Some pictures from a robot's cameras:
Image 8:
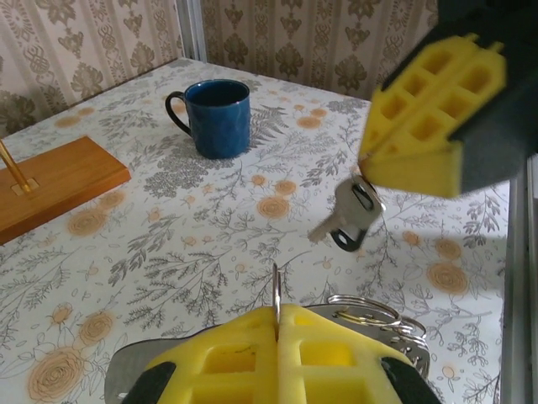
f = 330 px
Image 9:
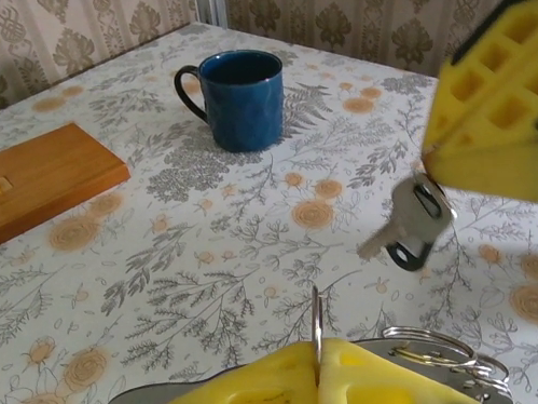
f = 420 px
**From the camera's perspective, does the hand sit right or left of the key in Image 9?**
Left.

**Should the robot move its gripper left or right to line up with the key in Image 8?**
Right.

